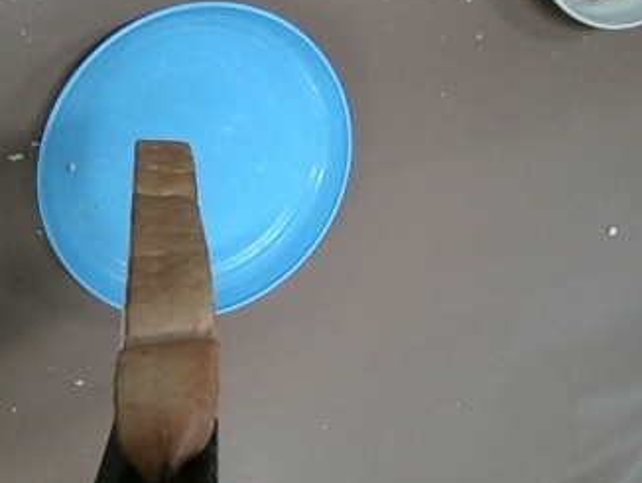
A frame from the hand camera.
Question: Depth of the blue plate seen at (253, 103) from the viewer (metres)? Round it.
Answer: 0.46 metres

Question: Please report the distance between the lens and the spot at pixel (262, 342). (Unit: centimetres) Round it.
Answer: 55 centimetres

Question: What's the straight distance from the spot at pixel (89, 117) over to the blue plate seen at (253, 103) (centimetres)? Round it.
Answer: 10 centimetres

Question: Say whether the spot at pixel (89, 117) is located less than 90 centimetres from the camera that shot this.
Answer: Yes

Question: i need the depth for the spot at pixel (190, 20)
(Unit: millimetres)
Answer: 416 millimetres

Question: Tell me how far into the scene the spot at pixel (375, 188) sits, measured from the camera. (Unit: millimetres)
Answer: 542 millimetres

